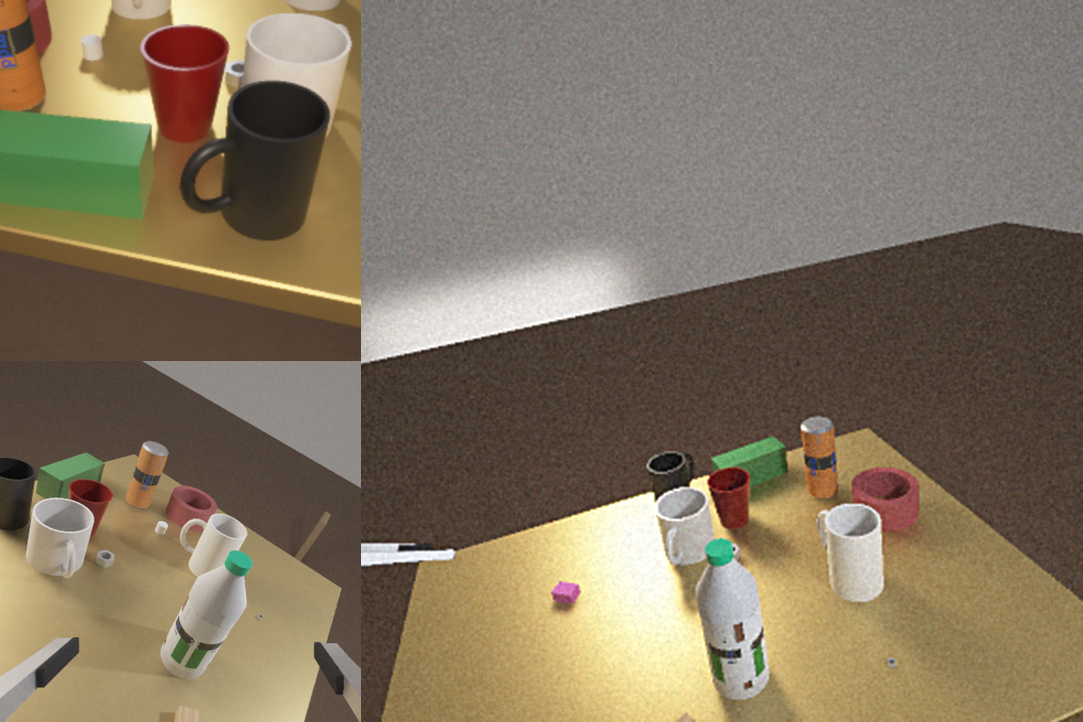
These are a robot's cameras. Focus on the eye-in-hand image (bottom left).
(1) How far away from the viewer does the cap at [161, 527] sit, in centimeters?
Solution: 70.8 cm.
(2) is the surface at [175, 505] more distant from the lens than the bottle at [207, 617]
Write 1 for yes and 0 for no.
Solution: 1
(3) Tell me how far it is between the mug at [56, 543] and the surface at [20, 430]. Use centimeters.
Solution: Just about 231.6 cm.
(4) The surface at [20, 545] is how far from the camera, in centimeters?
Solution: Its depth is about 57.4 cm.
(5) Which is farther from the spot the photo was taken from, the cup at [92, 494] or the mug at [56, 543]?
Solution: The cup sits farther back.
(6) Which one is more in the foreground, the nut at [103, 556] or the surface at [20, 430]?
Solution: The nut at [103, 556] is closer to the camera.
